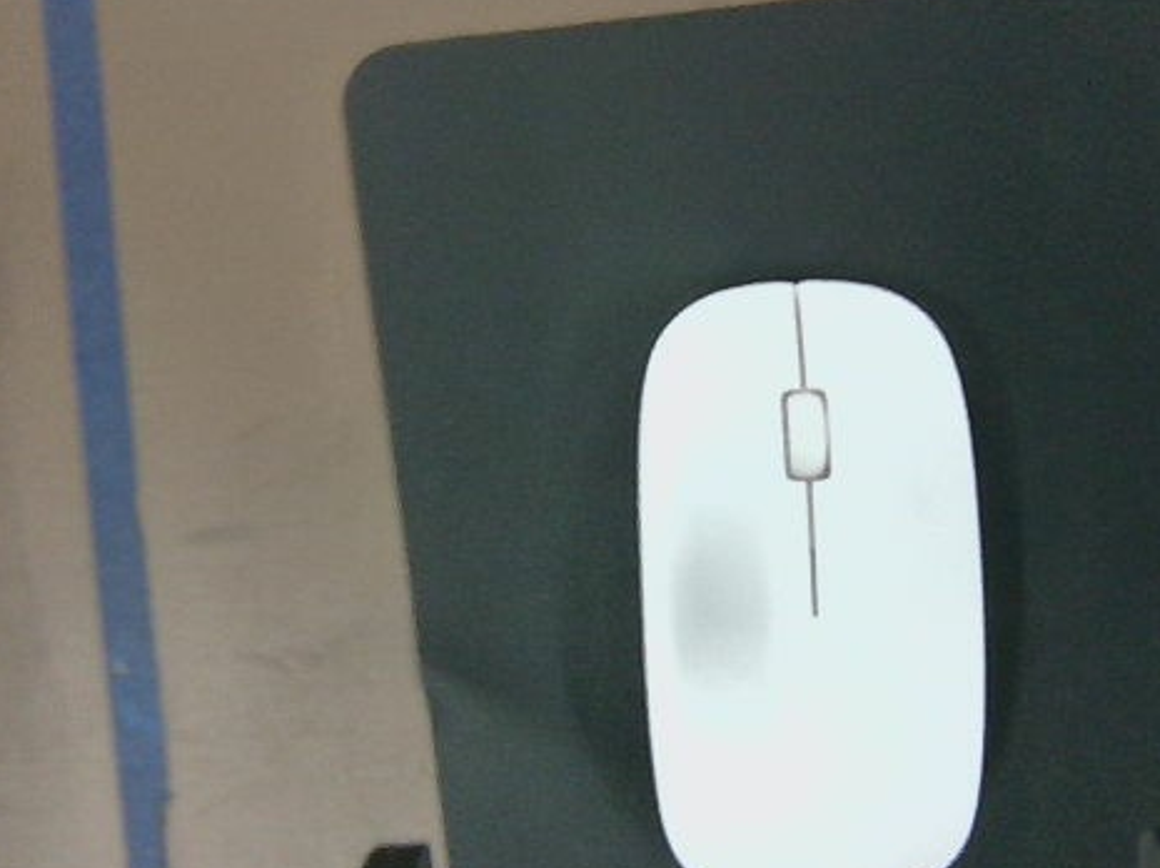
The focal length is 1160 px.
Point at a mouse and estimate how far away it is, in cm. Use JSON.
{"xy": [807, 470], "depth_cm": 19.6}
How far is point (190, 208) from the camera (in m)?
0.215
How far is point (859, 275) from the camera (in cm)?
21.4
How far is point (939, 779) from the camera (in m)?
0.201
